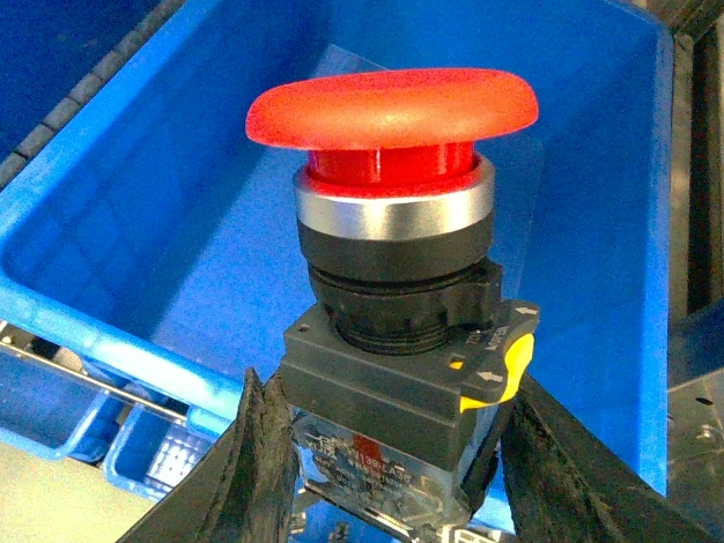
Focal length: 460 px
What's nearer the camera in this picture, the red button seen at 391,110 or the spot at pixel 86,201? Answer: the red button seen at 391,110
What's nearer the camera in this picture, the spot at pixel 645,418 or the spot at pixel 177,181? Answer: the spot at pixel 645,418
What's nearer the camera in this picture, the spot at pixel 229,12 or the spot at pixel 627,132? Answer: the spot at pixel 229,12
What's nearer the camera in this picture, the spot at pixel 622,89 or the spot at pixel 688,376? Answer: the spot at pixel 688,376
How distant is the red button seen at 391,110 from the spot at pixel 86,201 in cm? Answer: 23.2 cm
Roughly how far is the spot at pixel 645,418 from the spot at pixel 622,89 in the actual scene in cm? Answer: 32.3 cm
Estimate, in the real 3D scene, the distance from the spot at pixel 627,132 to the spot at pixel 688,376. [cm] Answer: 19.6 cm
